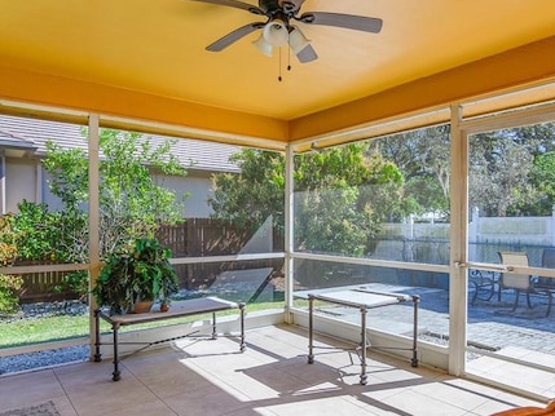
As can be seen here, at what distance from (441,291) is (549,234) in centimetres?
108

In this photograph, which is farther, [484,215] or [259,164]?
[259,164]

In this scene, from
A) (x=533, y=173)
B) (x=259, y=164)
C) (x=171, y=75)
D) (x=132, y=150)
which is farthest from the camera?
(x=259, y=164)

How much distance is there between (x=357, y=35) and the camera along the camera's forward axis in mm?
2889

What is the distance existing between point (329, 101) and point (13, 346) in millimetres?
3833

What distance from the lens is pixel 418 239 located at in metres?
3.90

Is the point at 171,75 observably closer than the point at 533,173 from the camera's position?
No

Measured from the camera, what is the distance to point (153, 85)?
419 cm

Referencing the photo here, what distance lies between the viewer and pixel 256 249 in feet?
17.5

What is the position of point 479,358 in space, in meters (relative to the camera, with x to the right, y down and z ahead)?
(1.73, 1.29, 3.34)

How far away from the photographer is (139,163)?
4.63 m

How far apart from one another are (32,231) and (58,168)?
2.09 feet

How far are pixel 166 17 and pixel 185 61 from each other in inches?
30.1

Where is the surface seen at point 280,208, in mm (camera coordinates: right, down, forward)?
(50, 14, 5528)

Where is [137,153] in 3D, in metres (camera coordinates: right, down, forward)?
(-1.46, -0.57, 4.61)

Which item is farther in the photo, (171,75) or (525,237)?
(171,75)

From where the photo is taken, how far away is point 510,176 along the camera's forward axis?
3.15 metres

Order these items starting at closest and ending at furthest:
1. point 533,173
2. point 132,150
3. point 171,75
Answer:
point 533,173 → point 171,75 → point 132,150

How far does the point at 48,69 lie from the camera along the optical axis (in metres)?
3.81

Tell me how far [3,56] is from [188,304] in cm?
263

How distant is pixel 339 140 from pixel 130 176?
235cm

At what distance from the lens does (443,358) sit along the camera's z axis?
3.56 metres

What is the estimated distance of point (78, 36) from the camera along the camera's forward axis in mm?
3089
